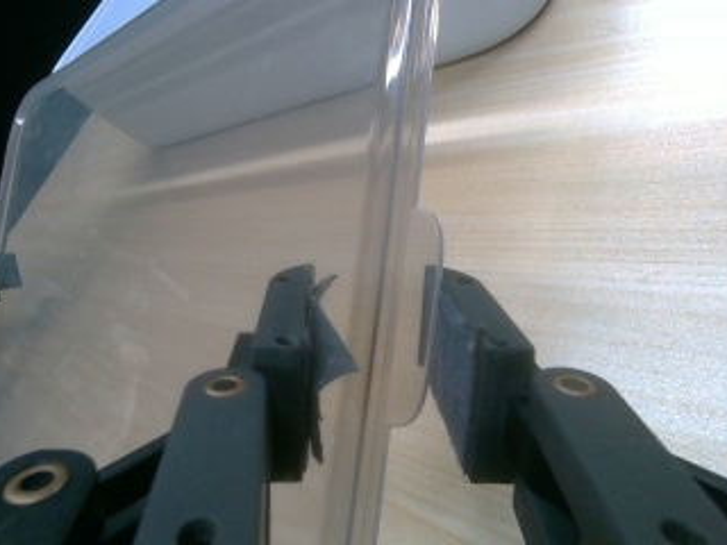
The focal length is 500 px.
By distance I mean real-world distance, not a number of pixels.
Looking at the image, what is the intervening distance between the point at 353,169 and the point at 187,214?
10.8cm

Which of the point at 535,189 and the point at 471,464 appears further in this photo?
the point at 535,189

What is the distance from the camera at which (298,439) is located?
7.3cm

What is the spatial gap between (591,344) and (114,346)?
0.705 ft

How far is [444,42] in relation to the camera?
0.198 m

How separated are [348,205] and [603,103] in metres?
0.090

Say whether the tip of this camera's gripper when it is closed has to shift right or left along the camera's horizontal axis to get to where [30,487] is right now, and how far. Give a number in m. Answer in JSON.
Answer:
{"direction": "left", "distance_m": 0.037}

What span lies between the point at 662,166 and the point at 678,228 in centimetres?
2.0

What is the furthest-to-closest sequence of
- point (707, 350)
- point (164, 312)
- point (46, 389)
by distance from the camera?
point (46, 389) > point (164, 312) > point (707, 350)

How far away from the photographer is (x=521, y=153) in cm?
16.7

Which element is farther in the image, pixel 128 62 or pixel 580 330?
pixel 128 62

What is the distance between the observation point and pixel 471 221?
0.540 ft

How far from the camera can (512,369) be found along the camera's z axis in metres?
0.071

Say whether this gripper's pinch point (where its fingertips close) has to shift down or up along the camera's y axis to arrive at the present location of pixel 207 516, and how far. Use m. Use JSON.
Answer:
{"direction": "down", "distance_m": 0.017}

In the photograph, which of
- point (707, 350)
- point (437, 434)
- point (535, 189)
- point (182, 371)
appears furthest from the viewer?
point (182, 371)

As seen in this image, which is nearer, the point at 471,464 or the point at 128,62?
the point at 471,464

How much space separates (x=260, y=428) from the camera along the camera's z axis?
0.194 ft

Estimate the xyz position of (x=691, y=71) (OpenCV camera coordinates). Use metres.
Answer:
(0.094, -0.058, 0.149)

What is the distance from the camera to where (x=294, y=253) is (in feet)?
0.641

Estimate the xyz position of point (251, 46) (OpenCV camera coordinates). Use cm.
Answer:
(-5.3, -10.6, 22.7)

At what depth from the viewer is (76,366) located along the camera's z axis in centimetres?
25.4

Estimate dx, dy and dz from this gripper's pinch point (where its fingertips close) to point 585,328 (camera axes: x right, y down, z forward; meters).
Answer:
(0.056, 0.008, 0.017)

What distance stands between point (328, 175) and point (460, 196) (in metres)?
0.060

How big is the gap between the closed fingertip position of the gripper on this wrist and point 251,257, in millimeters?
110

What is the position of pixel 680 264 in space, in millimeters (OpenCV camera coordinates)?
(76, -2, 125)

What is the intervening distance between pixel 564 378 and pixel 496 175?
0.109 metres

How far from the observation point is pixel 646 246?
13.1cm
